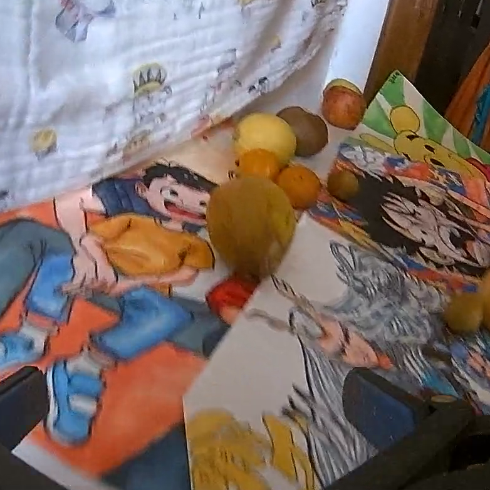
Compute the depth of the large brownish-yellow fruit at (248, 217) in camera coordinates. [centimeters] 25.5 cm.
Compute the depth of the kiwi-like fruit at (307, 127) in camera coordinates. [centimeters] 45.7 cm.
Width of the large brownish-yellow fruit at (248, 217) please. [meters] 0.051 m.
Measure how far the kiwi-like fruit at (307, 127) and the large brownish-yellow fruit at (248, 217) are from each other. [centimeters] 24.7 cm.
